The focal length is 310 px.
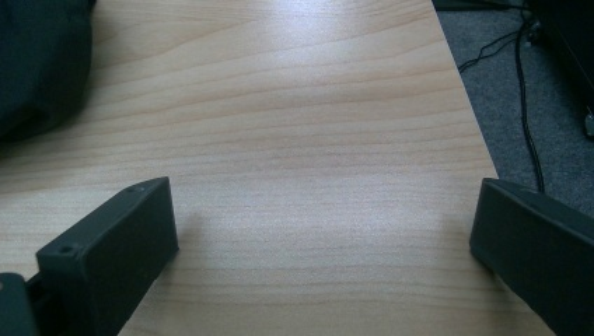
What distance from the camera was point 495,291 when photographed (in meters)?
0.093

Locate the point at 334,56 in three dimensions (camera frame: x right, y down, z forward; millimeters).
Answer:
(17, -50, 136)

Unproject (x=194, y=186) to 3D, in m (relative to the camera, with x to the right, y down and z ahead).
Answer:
(-0.036, 0.006, 0.108)

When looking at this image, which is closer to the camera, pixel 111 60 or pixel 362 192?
pixel 362 192

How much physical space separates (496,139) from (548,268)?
0.995 m

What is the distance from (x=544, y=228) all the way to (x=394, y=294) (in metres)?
0.044

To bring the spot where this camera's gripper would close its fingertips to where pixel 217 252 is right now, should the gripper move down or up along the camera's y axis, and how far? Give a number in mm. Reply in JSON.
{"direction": "down", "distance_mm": 19}

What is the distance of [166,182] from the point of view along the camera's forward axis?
8.0cm

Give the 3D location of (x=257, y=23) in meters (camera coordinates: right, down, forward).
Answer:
(-0.019, -0.070, 0.146)

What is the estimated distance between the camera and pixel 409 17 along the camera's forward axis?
5.86 inches

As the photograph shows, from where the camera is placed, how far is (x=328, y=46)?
139mm

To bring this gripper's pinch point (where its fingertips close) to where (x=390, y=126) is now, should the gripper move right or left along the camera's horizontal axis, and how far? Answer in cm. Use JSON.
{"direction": "right", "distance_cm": 2.8}

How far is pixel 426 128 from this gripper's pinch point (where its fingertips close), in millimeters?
50

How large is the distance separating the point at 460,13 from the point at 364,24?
49.93 inches

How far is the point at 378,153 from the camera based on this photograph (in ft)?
0.375

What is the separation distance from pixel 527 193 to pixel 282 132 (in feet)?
0.259

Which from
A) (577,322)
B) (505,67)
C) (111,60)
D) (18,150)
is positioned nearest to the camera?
(577,322)

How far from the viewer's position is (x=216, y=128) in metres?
0.119

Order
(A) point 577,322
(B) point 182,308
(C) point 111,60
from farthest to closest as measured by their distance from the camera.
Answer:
1. (C) point 111,60
2. (B) point 182,308
3. (A) point 577,322

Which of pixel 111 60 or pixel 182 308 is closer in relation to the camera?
pixel 182 308

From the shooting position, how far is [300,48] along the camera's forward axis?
0.454 ft

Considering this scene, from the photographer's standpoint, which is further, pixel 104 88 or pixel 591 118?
pixel 591 118

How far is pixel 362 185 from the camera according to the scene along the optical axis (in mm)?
109

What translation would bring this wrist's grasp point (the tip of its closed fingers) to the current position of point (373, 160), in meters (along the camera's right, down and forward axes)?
(0.020, -0.011, 0.001)

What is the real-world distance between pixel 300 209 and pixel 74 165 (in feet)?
0.277

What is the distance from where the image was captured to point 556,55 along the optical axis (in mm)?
1048

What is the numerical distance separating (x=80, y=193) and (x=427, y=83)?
0.466 ft
